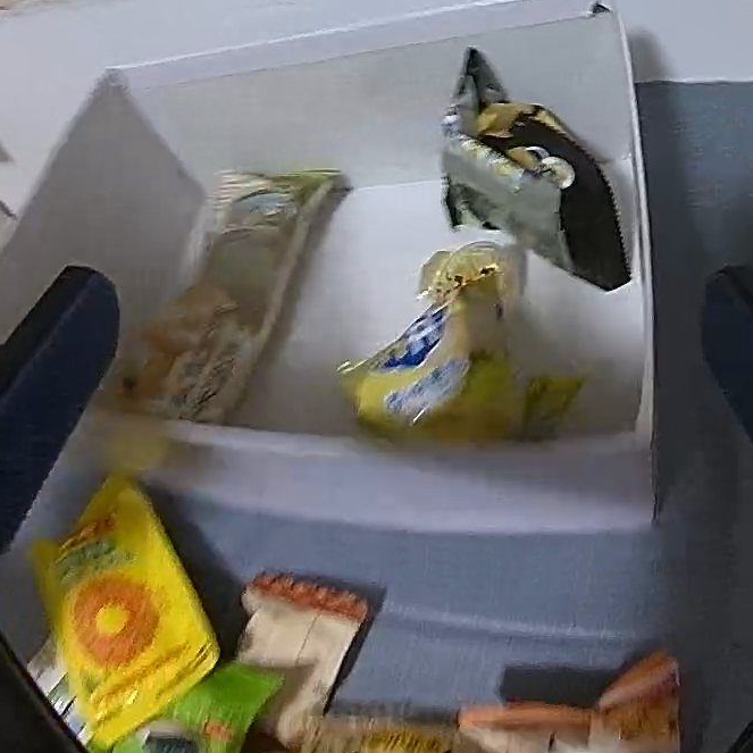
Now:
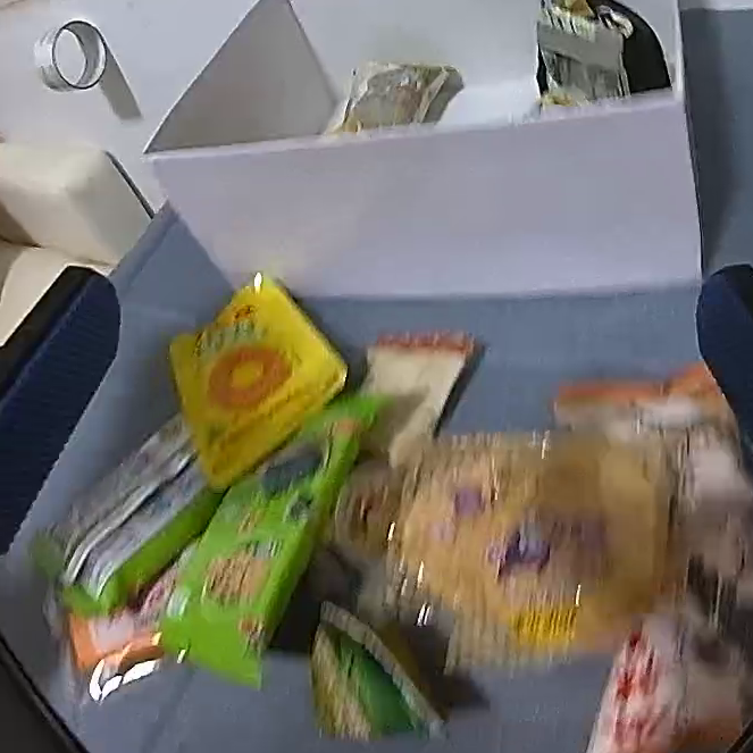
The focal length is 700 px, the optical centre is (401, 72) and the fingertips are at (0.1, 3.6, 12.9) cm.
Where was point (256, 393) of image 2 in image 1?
[124, 646]
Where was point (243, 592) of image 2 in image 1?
out of view
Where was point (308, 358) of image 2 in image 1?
[176, 609]
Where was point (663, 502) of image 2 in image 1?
out of view
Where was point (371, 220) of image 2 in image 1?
[239, 448]
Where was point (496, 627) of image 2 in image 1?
out of view
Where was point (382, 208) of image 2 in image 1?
[249, 442]
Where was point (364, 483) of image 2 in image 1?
out of view
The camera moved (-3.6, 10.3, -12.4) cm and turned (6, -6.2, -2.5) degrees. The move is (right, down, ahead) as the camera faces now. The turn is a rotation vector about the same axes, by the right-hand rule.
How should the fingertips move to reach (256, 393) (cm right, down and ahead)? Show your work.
Match in image 1: (124, 646)
Lens distortion: too large to triangulate
Depth by eye ≈ 31.7 cm
Right of the camera ≈ -7.2 cm
Down from the camera ≈ 16.0 cm
From the fingertips = (right, down, depth) - fingertips = (-7.2, 16.0, 31.7) - (0.1, 3.6, 12.9) = (-7.3, 12.4, 18.8) cm
If I closed now, would that point be between the fingertips? no
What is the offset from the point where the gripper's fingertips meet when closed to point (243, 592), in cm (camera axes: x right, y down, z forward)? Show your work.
Match in image 1: out of view, so can't triangulate
Depth by eye ≈ 20.9 cm
Right of the camera ≈ -6.0 cm
Down from the camera ≈ 20.0 cm
From the fingertips = (right, down, depth) - fingertips = (-6.0, 20.0, 20.9) - (0.1, 3.6, 12.9) = (-6.1, 16.4, 8.0) cm
If I closed now, would that point be between the fingertips? no
